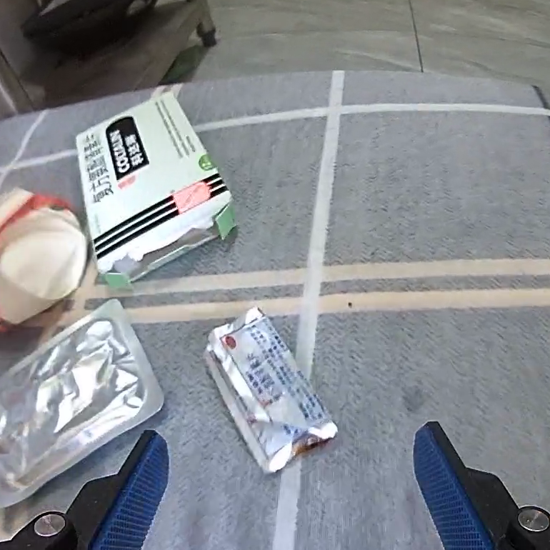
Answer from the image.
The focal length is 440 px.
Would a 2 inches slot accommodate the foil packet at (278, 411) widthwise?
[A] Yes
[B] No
A
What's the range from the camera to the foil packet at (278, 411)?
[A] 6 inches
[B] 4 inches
A
